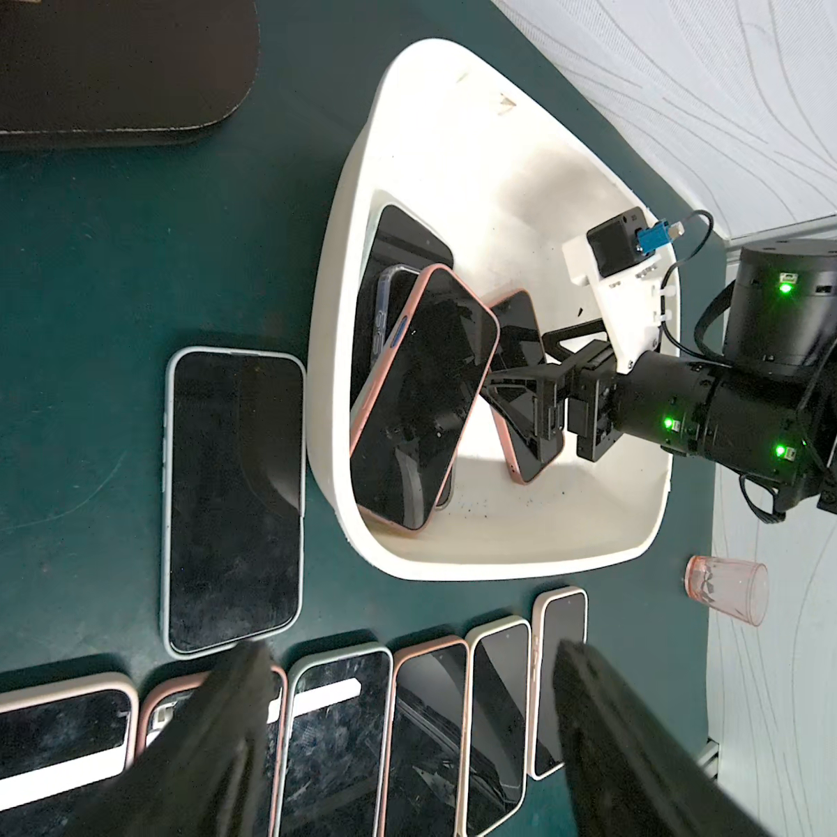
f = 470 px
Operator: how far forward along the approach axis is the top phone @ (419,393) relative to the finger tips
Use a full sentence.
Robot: Projected onto the approach axis, the distance from the fingertips to the top phone @ (419,393) comes to 19.4 cm.
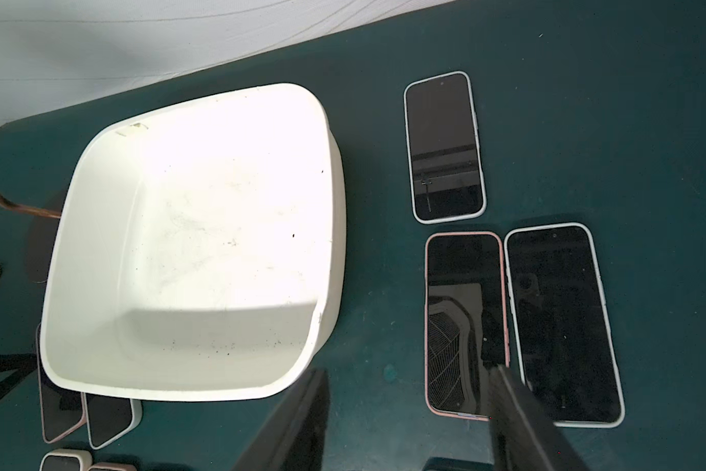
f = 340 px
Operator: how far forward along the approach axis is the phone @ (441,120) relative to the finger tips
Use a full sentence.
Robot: Projected onto the approach axis, the distance from the fingertips to the phone @ (441,120) comes to 31.6 cm.
